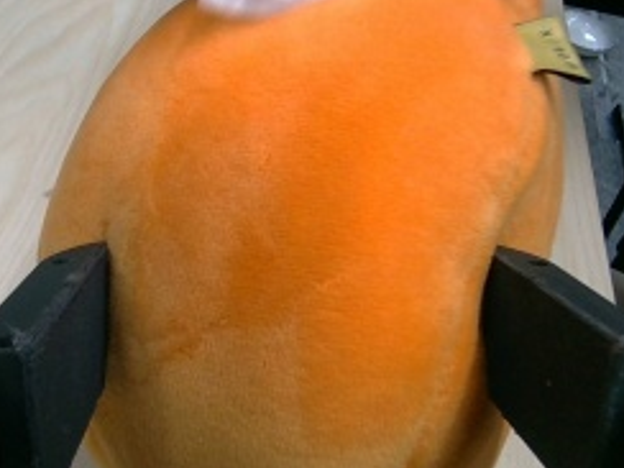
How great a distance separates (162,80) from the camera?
9.0 centimetres

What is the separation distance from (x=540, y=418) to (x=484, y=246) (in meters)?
0.026

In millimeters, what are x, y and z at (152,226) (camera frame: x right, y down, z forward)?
(-25, -1, 85)

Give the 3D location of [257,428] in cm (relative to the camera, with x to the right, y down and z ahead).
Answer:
(-0.8, 2.8, 7.8)

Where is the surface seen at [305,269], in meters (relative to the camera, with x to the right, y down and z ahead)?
(-0.001, 0.005, 0.080)

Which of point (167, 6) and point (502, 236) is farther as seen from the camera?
point (167, 6)

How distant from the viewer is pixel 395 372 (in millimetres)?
79

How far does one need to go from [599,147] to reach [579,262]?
1.169 metres

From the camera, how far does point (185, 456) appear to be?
0.081m

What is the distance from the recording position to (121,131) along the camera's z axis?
0.091 metres

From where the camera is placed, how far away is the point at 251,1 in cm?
9.1

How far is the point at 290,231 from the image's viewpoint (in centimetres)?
8.0

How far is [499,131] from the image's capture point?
0.303 ft

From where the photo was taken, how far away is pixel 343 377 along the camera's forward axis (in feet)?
0.256

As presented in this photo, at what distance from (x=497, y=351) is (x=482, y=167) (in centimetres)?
2.9

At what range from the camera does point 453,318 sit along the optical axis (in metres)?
0.085

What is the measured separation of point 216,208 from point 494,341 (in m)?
0.049

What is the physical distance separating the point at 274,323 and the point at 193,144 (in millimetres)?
30

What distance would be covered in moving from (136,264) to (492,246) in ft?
0.185

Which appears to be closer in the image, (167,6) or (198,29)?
(198,29)

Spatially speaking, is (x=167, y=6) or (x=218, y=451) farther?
(x=167, y=6)
